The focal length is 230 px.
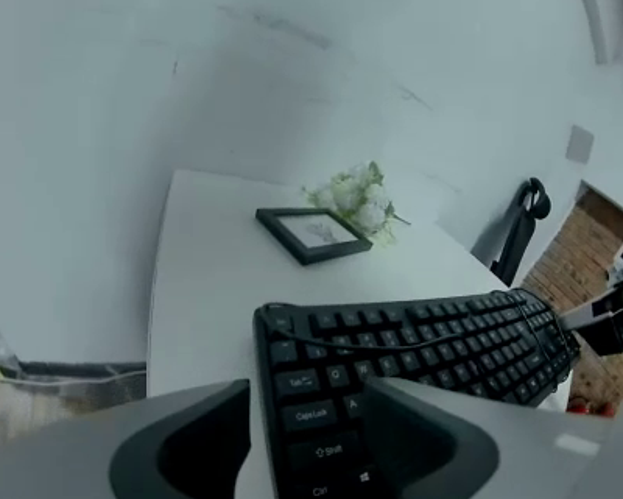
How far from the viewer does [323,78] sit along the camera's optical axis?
1.262ft

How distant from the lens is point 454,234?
2.934 ft

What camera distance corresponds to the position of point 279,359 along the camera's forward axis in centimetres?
12.4

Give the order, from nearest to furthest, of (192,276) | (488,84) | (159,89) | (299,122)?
(192,276) < (159,89) < (299,122) < (488,84)

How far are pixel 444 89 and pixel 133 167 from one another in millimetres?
690

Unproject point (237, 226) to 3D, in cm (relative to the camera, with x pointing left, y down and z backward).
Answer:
(9.0, -2.8, -28.1)

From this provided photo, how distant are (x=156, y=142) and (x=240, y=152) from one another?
14.8cm

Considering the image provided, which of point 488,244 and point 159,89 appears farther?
point 488,244

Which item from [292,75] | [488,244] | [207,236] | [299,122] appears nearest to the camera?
[207,236]

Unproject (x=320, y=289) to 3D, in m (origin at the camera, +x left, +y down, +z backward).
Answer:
(-0.009, 0.041, -0.241)

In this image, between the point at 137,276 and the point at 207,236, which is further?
the point at 137,276

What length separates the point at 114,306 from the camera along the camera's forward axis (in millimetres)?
473

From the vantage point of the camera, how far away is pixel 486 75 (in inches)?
19.00

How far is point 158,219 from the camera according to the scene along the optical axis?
16.36 inches

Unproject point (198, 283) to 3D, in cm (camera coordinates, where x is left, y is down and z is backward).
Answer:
(9.7, 2.8, -19.0)

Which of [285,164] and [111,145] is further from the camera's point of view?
[285,164]

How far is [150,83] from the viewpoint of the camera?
0.925 ft

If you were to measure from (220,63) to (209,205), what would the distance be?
235 millimetres

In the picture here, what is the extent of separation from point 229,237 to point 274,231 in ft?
0.188

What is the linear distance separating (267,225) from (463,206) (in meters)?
0.827

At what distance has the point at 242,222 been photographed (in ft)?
0.968

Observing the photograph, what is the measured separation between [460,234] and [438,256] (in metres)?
0.585

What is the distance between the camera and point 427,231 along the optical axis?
61.1 cm
